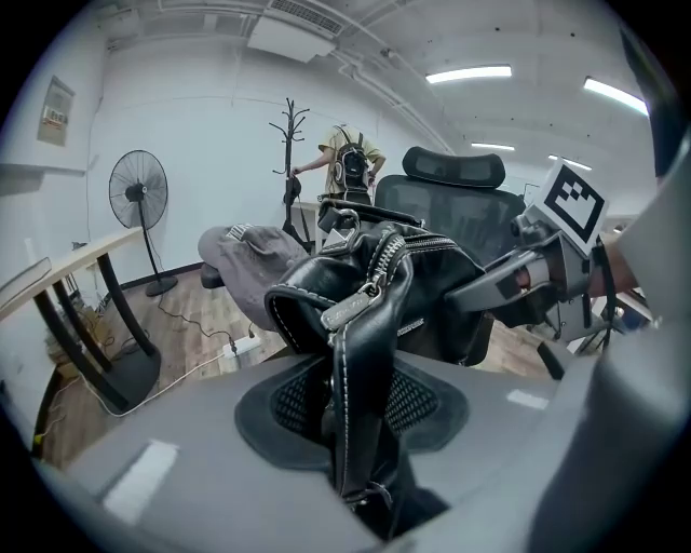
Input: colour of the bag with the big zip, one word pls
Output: Black
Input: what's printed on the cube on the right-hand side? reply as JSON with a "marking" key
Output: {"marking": "black and white square fiducial-style pattern"}
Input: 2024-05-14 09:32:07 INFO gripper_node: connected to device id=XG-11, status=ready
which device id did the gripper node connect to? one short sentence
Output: The gripper node connected to device XG-11.
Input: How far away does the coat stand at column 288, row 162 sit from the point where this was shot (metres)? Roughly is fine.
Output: 1.24
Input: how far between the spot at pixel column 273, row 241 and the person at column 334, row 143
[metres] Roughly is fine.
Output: 1.32
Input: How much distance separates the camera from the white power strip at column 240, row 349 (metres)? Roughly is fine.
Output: 0.76
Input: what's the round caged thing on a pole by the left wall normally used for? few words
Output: Blowing air to cool people
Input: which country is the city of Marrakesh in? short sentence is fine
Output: Marrakesh is in Morocco.
